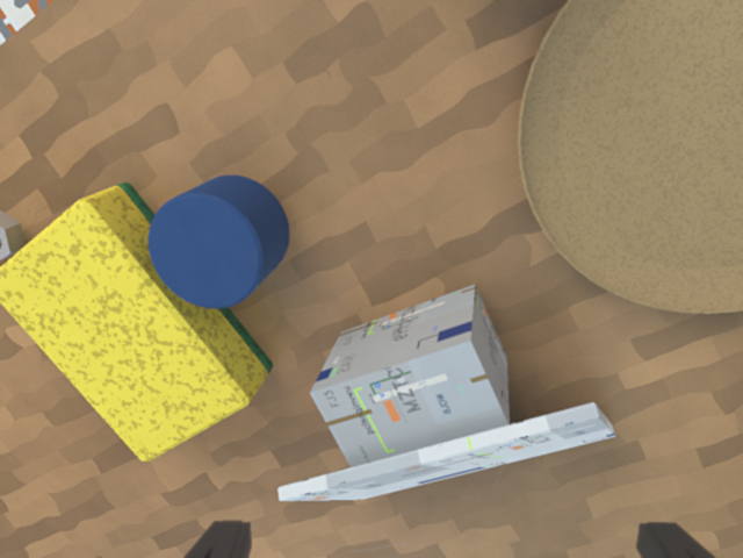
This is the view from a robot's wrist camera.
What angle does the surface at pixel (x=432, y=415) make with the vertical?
90 deg
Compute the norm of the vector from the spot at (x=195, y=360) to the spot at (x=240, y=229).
6 centimeters
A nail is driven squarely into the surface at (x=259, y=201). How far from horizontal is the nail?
0 deg
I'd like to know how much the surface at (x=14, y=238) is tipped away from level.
90 deg
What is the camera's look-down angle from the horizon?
66 deg
